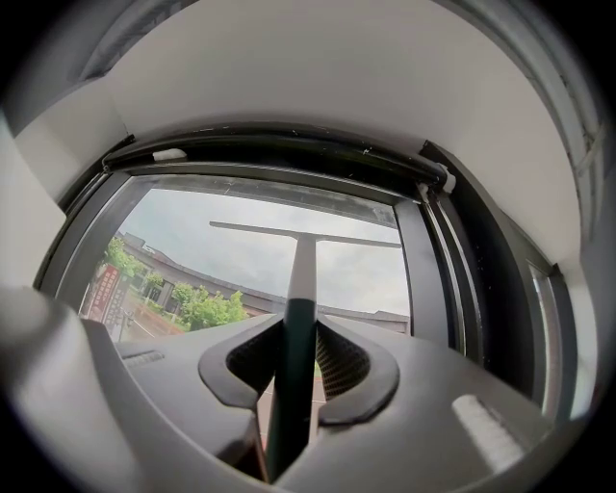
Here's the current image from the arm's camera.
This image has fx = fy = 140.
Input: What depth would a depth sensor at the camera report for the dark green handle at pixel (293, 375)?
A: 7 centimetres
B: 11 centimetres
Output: A
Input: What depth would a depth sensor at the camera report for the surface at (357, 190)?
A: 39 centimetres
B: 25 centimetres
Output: B
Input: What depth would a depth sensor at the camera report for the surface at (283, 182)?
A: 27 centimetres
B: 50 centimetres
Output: A
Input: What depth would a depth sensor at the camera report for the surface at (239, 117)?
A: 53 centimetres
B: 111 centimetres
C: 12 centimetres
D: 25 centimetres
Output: D
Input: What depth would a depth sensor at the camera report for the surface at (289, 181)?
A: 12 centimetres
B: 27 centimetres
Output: B
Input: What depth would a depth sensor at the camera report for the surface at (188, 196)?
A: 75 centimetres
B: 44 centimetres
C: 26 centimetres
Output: C
